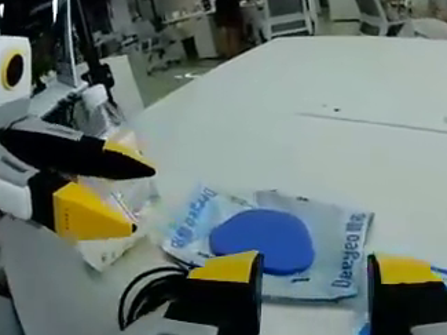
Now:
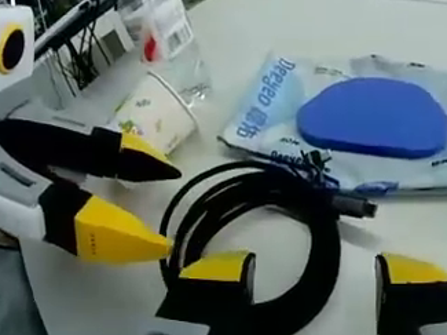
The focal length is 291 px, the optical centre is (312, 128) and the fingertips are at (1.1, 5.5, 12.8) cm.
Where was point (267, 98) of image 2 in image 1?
[192, 220]
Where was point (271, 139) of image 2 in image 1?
[191, 252]
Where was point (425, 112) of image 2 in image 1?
[298, 241]
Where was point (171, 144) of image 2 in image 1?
[124, 247]
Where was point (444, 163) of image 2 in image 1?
[300, 281]
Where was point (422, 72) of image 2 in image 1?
[306, 205]
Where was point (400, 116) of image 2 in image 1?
[279, 243]
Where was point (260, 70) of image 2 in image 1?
[189, 198]
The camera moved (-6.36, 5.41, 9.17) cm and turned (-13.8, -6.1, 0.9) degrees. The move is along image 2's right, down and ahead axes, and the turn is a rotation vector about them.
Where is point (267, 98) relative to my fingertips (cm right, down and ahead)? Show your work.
Match in image 1: (192, 220)
Lens distortion: too large to triangulate
Depth by eye: about 23.2 cm
Right of the camera = (x - centre x) * depth / focal length = (267 - 312) * 23.2 / 291 = -3.6 cm
Down from the camera = (y - centre y) * depth / focal length = (98 - 128) * 23.2 / 291 = -2.4 cm
Offset = (right, down, depth) - fingertips = (-3.6, -2.4, 23.2) - (1.1, 5.5, 12.8) = (-4.7, -7.9, 10.4) cm
Between the fingers? no
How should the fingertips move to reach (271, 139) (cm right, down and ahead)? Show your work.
Match in image 1: (191, 252)
Lens distortion: too large to triangulate
Depth by eye: about 20.6 cm
Right of the camera = (x - centre x) * depth / focal length = (271 - 312) * 20.6 / 291 = -2.9 cm
Down from the camera = (y - centre y) * depth / focal length = (139 - 128) * 20.6 / 291 = 0.8 cm
Offset = (right, down, depth) - fingertips = (-2.9, 0.8, 20.6) - (1.1, 5.5, 12.8) = (-4.0, -4.7, 7.8) cm
Between the fingers? no
